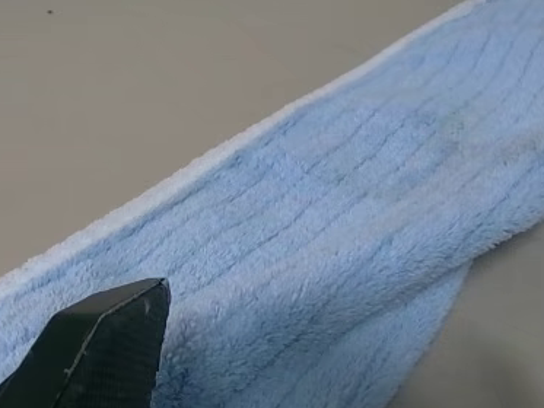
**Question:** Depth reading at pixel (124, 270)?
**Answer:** 13.6cm

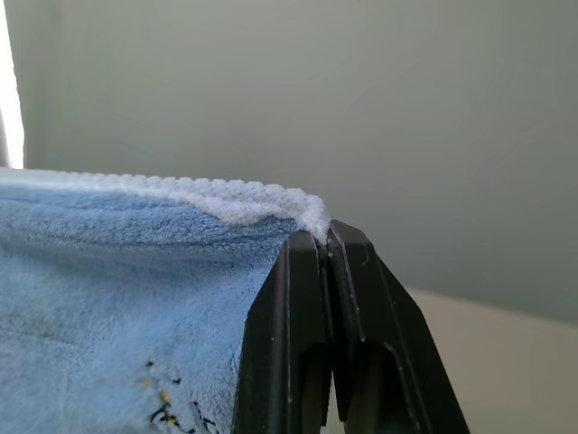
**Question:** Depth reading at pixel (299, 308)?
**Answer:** 6.5cm

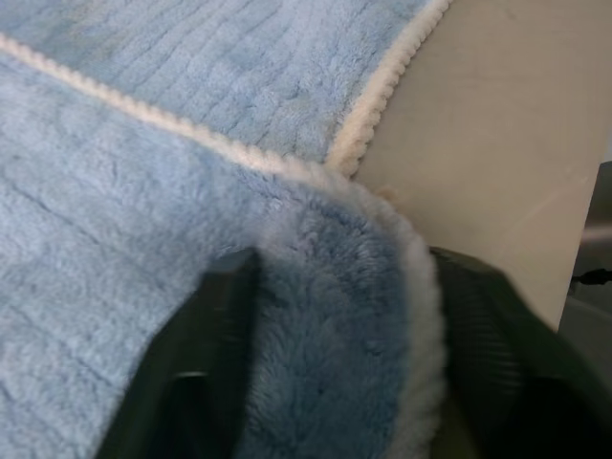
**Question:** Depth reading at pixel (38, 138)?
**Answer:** 11.7cm

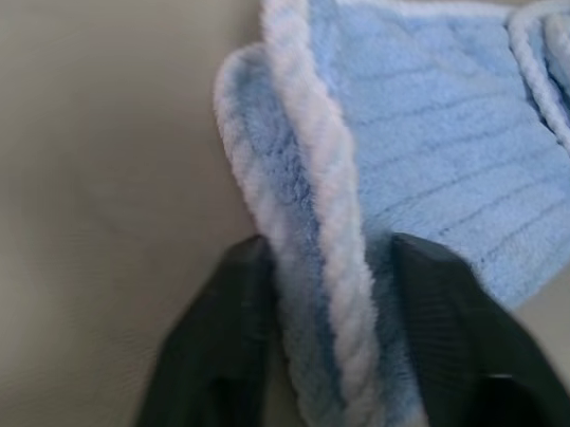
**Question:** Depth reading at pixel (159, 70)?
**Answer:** 10.6cm

